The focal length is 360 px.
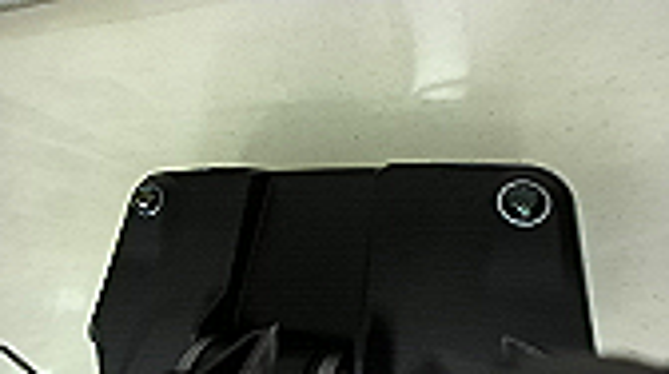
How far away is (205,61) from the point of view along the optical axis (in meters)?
1.012

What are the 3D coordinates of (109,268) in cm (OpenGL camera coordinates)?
(-35.2, -12.9, -56.6)

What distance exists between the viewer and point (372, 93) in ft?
2.740

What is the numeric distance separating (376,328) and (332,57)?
2.236 feet

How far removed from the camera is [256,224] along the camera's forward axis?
53.7cm

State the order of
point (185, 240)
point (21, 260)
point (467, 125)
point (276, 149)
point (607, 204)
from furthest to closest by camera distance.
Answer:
1. point (21, 260)
2. point (276, 149)
3. point (467, 125)
4. point (607, 204)
5. point (185, 240)

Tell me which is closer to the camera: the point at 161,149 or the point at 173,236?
the point at 173,236

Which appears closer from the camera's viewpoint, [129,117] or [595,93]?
[595,93]

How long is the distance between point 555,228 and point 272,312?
1.167 feet

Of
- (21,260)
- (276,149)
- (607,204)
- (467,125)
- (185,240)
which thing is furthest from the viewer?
(21,260)

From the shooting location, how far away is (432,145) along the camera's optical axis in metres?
0.767

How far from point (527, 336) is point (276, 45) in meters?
0.857

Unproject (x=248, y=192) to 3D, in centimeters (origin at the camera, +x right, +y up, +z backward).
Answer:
(-12.5, -0.9, -53.3)

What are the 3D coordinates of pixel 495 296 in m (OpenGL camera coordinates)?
(0.177, -0.120, -0.393)

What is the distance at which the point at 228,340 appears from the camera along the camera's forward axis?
439mm

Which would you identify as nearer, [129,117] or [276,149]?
[276,149]

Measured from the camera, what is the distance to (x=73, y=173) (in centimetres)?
105.7

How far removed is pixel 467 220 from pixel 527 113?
0.422 m

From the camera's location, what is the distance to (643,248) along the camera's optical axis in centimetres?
59.9

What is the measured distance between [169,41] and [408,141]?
784 mm

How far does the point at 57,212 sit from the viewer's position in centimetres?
103.7

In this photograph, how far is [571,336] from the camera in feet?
1.198

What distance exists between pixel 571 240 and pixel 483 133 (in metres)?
0.394
